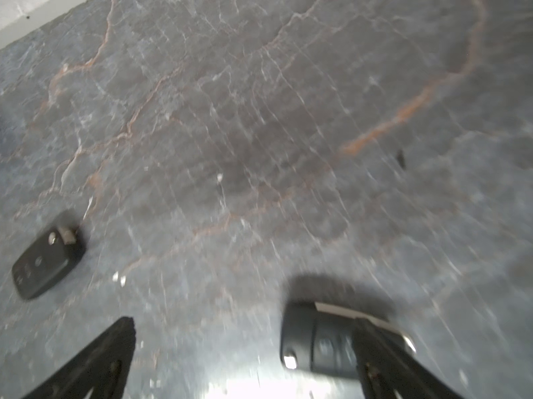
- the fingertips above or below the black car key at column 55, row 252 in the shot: Below.
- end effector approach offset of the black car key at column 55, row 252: 6.7 cm.
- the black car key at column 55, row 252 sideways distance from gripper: 14.1 cm to the left.
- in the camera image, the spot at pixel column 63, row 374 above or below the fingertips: Below.
